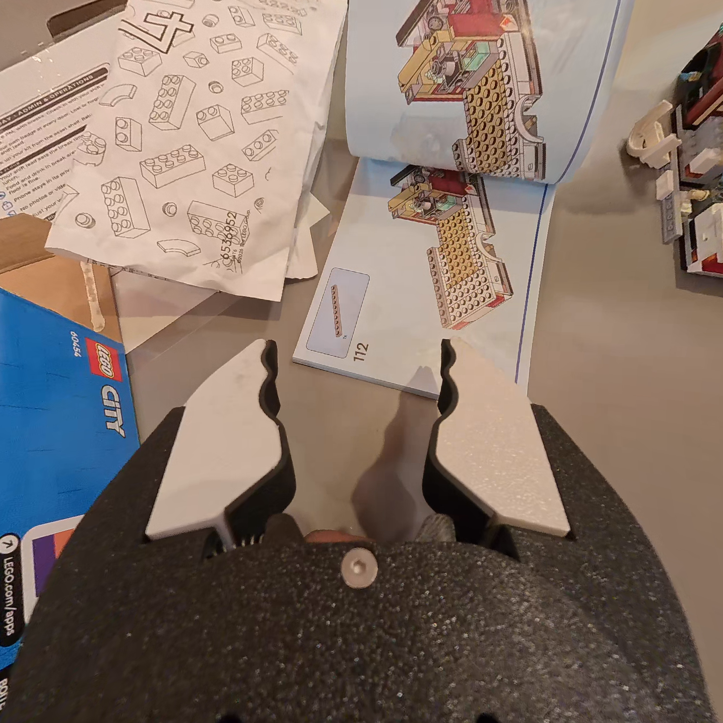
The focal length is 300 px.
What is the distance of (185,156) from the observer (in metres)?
0.156

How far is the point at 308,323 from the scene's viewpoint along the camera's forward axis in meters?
0.176

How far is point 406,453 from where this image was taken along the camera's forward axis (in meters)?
0.157

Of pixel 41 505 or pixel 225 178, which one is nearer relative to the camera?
pixel 41 505

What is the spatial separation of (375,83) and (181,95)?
10.1cm

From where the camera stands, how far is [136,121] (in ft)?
0.502

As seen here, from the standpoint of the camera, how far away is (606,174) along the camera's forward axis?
202 mm

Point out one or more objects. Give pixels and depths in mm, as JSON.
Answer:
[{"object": "partly built brick model", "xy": [696, 164], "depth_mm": 185}]

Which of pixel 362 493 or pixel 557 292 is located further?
pixel 557 292

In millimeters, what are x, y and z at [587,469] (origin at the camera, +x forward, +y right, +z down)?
(70, 52, 25)

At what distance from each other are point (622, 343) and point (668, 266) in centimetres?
6.2

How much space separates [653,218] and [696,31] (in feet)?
0.621

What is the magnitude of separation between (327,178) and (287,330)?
0.371ft

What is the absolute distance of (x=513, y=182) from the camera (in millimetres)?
196

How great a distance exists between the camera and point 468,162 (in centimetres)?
17.7

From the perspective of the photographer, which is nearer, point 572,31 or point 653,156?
point 572,31

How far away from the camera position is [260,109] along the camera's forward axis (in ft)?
0.543

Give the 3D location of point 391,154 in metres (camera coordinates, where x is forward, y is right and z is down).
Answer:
(0.184, 0.018, -0.126)
